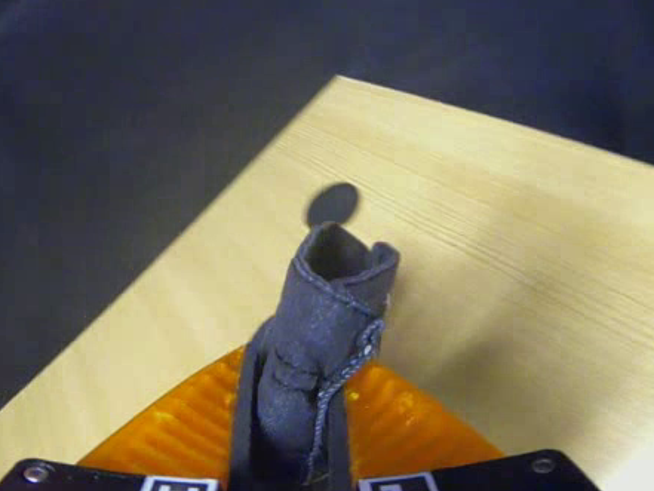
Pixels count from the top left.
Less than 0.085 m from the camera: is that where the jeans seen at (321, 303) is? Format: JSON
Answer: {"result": false}
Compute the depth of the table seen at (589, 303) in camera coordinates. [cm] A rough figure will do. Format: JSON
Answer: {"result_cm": 22}
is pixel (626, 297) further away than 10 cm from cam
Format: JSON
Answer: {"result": true}
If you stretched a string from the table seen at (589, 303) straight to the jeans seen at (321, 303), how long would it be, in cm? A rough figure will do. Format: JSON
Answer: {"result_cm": 18}
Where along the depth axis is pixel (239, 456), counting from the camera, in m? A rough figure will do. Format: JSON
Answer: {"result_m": 0.09}
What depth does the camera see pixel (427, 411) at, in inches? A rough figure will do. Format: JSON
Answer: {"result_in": 4}
